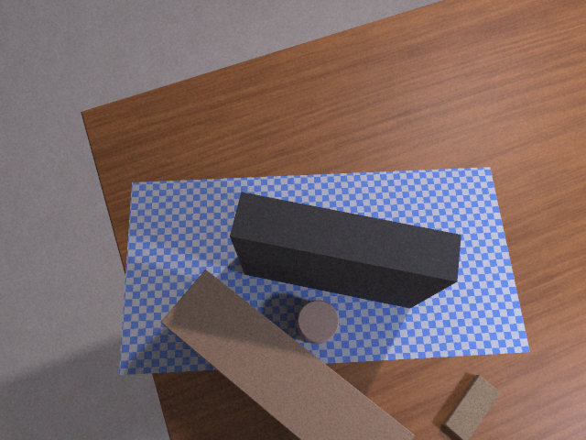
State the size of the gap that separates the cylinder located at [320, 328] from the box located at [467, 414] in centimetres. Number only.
15.3
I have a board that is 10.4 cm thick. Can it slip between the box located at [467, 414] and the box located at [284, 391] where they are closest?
no
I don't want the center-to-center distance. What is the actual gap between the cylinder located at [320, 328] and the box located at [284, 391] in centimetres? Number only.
1.3
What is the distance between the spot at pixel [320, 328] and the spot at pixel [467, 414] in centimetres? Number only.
18.7
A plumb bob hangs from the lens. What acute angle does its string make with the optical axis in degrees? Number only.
19
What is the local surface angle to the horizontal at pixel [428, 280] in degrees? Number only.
89
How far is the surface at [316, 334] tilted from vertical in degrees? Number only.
90
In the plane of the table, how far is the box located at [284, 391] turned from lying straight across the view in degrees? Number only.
37
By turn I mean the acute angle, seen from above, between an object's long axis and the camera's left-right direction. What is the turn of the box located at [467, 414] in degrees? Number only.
49
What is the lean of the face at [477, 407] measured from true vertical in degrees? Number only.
90
